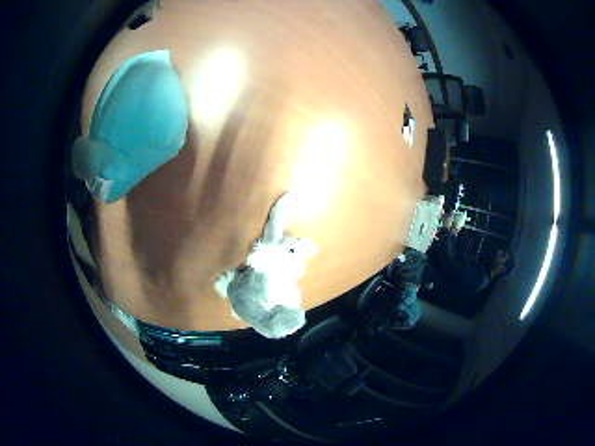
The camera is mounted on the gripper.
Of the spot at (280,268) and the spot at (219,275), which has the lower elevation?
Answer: spot at (219,275)
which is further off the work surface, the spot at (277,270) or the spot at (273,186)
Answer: spot at (277,270)
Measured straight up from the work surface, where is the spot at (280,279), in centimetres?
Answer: 6.5
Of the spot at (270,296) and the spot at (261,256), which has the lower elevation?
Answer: spot at (261,256)
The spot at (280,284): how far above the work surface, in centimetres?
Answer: 6.8
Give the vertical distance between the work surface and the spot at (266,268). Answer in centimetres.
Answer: 5.2
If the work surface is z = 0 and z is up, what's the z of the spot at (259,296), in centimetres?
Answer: 6.4
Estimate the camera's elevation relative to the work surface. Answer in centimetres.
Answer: 18.6
